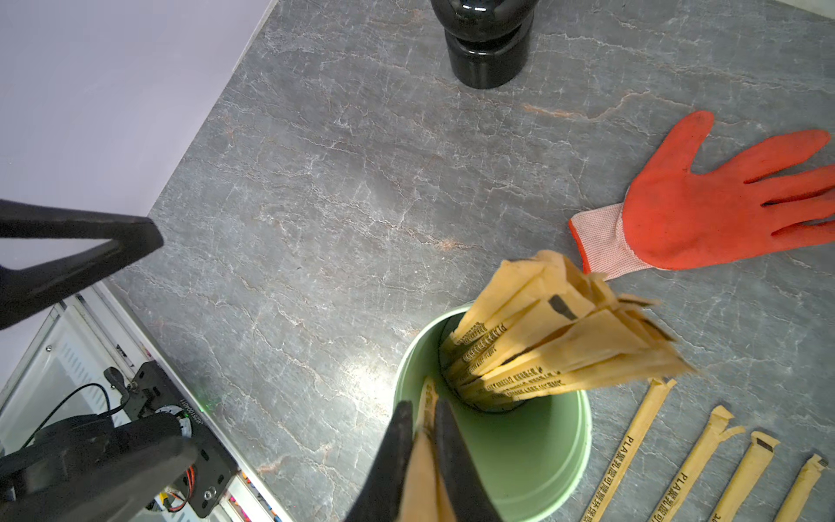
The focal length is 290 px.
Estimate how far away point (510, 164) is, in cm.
32.1
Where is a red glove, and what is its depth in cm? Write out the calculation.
Pixel: (688, 220)
Endpoints: (688, 115), (713, 264)
Apparent size = √((713 − 688)² + (264 − 115)²) = 151 px
True size ≈ 13.3 cm
Depth = focal length × true size / apparent size = 290 × 13.3 / 151 = 25.5 cm
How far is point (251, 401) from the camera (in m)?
0.364
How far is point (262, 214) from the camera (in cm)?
39.4
